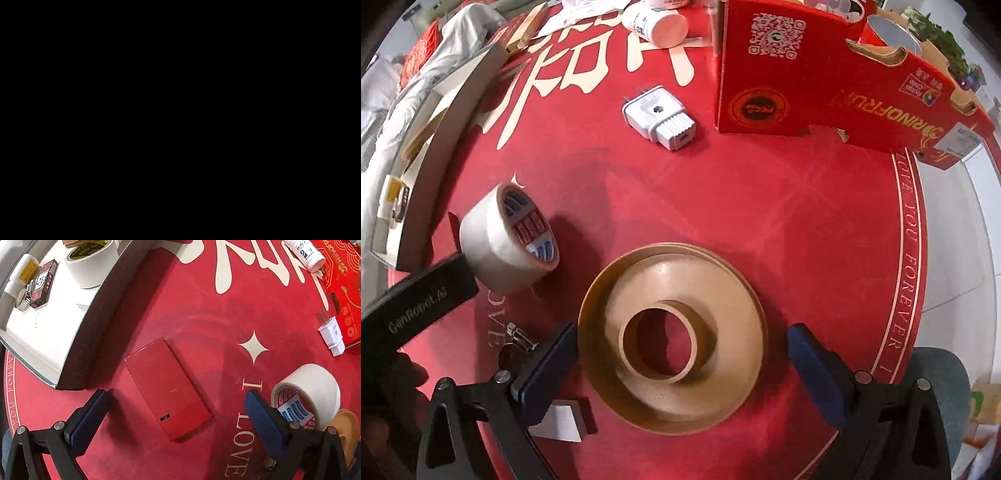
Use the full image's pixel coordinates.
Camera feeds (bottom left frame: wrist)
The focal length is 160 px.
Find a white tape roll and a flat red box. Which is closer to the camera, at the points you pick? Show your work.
White tape roll: at (308, 389), depth ≈ 6.7 cm
Flat red box: at (170, 389), depth ≈ 10.4 cm
Compare the depths: 6.7 < 10.4
Closer: white tape roll
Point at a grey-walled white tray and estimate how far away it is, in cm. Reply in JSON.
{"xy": [50, 334], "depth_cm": 12.2}
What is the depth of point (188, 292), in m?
0.14
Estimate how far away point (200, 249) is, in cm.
16.2
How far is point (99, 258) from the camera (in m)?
0.10
